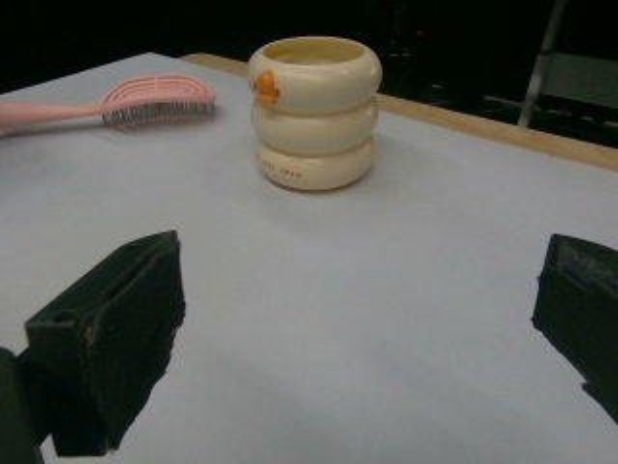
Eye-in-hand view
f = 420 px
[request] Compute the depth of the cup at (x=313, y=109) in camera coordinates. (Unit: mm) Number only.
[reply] 292
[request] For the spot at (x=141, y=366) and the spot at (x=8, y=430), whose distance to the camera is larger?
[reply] spot at (x=141, y=366)
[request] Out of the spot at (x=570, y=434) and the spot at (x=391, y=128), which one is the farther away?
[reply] spot at (x=391, y=128)
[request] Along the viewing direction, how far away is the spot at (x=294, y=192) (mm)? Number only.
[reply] 341
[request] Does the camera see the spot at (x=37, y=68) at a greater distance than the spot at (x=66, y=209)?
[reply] Yes.
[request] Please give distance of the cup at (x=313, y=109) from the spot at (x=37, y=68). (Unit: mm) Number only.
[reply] 1082
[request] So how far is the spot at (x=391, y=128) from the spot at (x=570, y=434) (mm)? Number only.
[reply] 320
